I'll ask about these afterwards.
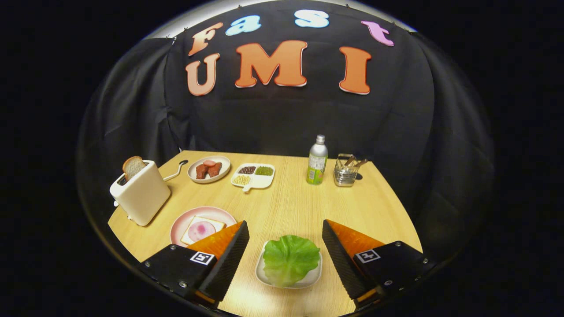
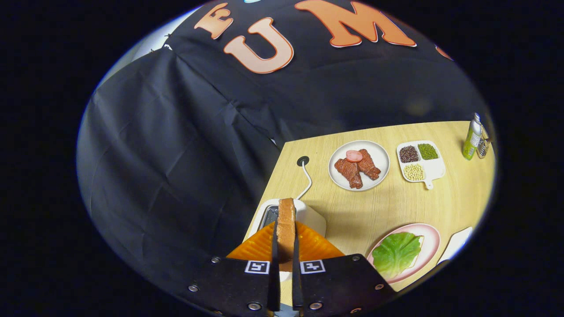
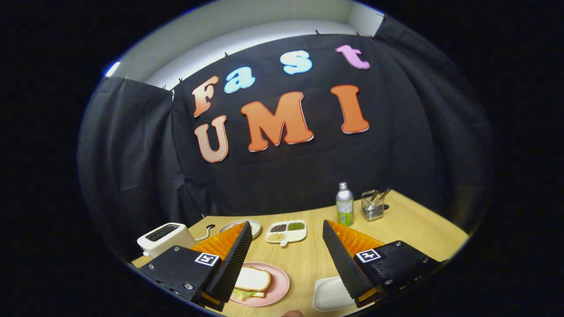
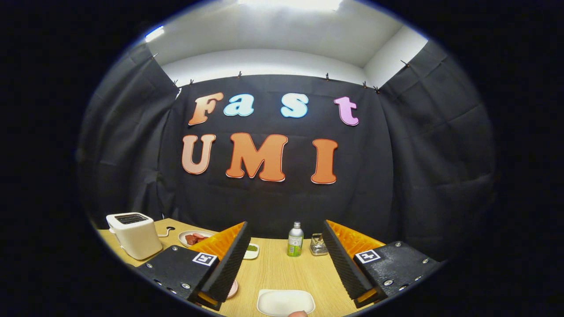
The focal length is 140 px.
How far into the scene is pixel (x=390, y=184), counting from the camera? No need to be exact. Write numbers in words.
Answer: Eighty-six centimetres
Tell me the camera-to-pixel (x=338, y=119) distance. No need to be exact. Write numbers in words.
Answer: Ninety-five centimetres
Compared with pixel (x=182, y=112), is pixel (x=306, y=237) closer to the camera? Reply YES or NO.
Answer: YES
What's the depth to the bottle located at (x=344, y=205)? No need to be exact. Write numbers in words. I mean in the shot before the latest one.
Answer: Forty-four centimetres
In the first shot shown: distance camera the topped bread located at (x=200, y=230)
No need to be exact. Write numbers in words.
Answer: Twenty-eight centimetres
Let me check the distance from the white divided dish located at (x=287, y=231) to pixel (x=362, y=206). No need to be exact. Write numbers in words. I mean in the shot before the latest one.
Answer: Thirty-three centimetres
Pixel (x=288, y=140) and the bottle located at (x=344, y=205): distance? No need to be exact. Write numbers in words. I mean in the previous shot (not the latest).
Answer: Forty-eight centimetres
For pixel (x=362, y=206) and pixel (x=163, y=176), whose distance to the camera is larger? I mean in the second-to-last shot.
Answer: Pixel (x=163, y=176)
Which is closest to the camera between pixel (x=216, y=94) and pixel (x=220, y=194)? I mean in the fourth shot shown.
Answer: Pixel (x=220, y=194)
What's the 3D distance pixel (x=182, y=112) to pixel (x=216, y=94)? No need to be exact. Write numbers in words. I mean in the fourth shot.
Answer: Thirty-seven centimetres
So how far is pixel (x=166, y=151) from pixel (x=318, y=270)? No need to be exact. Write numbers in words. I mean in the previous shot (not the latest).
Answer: One hundred thirty-two centimetres
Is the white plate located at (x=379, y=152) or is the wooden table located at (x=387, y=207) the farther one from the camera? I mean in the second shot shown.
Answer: The white plate
